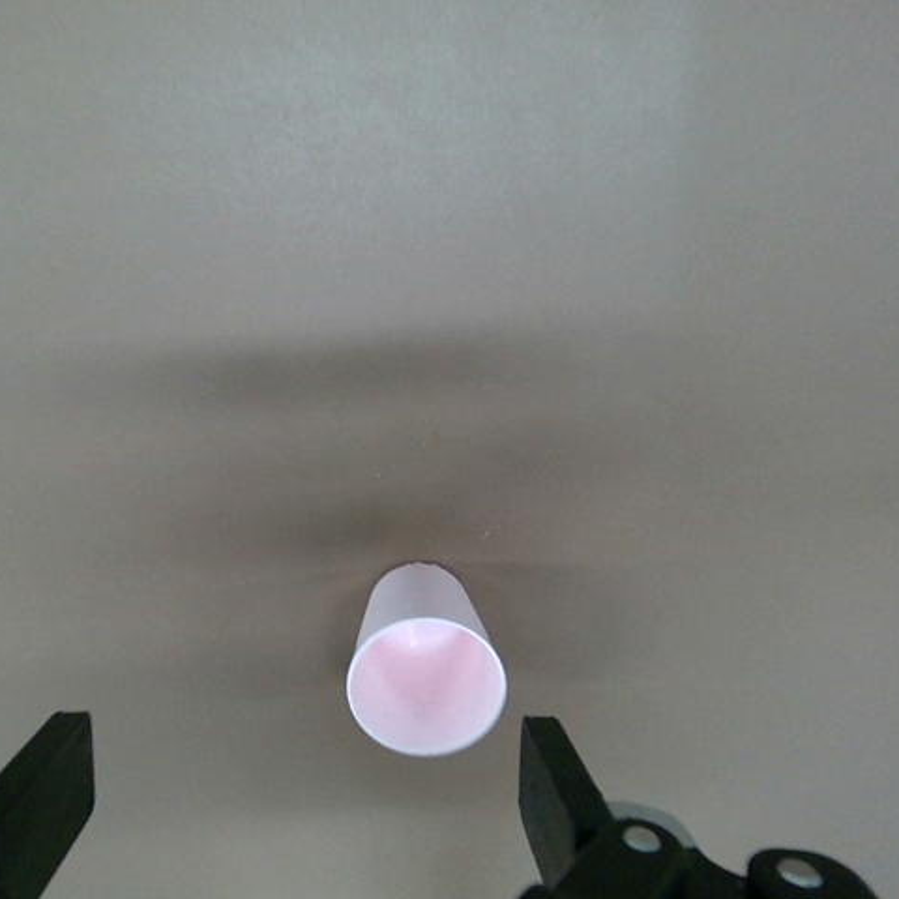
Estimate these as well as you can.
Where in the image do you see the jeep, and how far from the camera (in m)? Not in the image.
